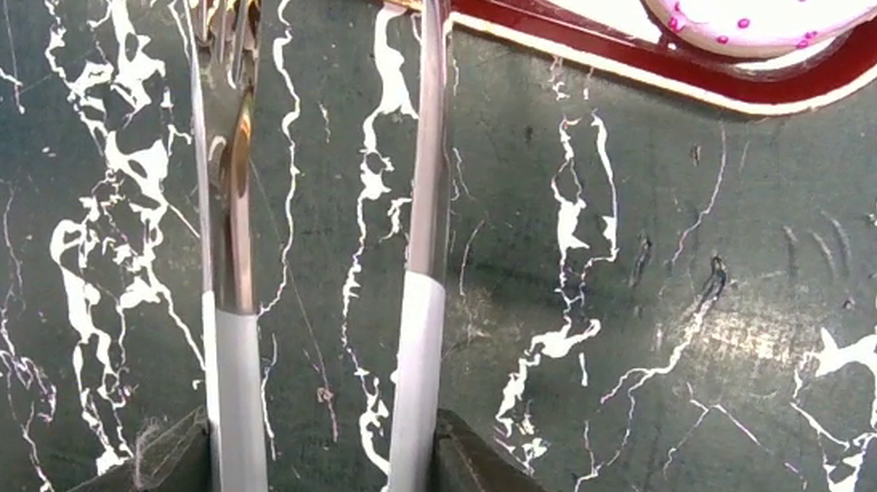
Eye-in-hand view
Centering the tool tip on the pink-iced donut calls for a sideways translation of 9.8 cm to the right.
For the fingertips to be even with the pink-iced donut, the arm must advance 7.6 cm.
